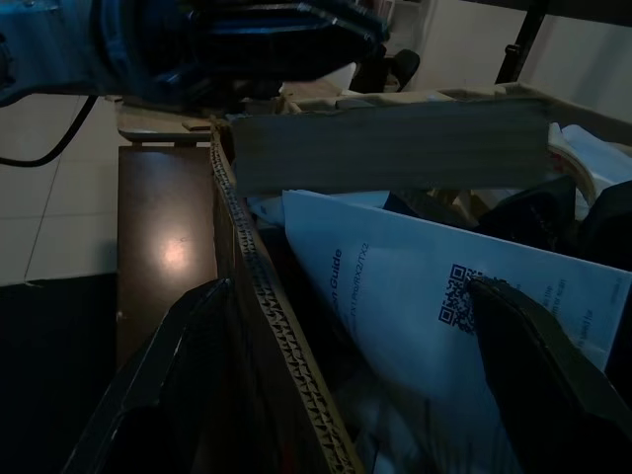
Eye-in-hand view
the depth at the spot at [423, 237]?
12.4 cm
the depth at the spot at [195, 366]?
8.0 cm
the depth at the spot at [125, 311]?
37.7 cm
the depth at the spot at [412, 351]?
12.5 cm
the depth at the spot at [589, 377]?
6.8 cm
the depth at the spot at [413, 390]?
12.6 cm
